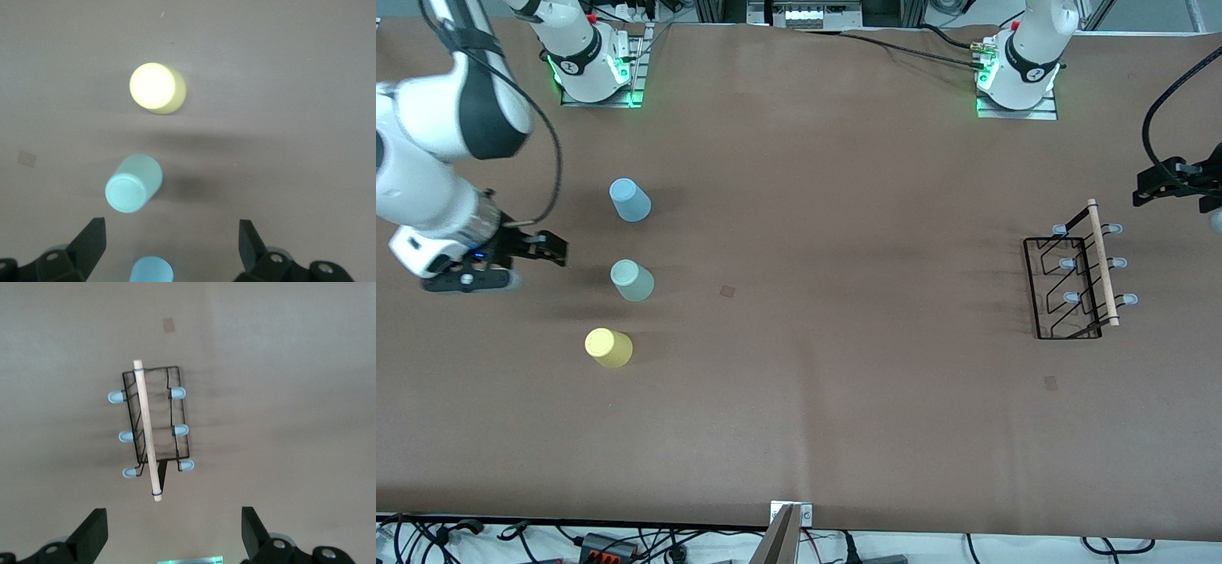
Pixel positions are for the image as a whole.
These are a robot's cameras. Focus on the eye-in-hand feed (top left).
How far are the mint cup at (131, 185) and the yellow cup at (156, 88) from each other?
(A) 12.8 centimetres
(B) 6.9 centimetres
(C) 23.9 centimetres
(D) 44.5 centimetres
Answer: A
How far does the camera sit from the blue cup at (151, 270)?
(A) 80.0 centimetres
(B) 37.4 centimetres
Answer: B
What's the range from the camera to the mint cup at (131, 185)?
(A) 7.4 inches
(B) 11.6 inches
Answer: B
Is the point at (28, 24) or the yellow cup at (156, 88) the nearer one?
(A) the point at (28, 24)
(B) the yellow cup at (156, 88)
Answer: B
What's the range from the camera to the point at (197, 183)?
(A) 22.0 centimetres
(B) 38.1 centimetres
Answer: B
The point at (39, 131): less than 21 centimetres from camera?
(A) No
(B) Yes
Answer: A
